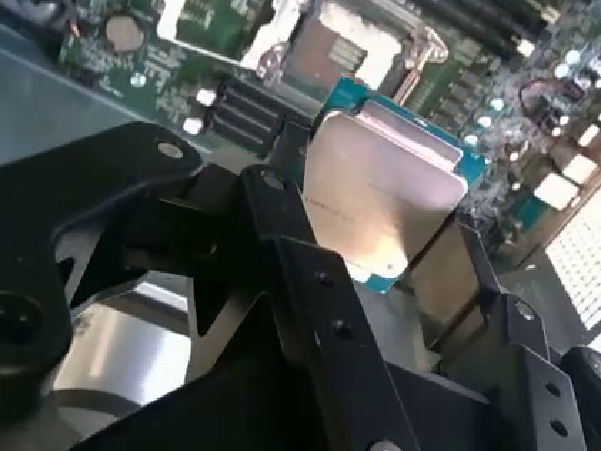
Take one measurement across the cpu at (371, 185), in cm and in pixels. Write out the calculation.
Actual span ≈ 3.9 cm
Edges: (309, 144), (436, 229)
Apparent span = sqrt((436 - 309)^2 + (229 - 144)^2) = 153 px
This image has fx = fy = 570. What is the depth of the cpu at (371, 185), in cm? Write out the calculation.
Depth = focal length * actual span / apparent span = 570 * 3.9 / 153 = 14.5 cm
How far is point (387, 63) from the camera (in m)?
0.328
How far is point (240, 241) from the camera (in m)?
0.099
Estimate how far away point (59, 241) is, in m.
0.076
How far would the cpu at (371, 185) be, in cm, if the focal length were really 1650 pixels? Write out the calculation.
Depth = focal length * actual span / apparent span = 1650 * 3.9 / 153 = 42.1 cm
